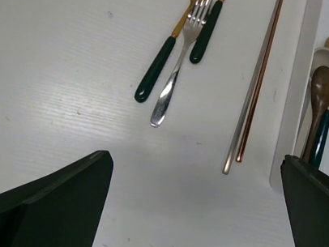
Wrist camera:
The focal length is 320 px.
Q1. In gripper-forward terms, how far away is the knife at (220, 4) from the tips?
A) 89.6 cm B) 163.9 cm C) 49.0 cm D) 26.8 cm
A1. D

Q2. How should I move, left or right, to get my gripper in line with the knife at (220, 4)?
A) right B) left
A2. A

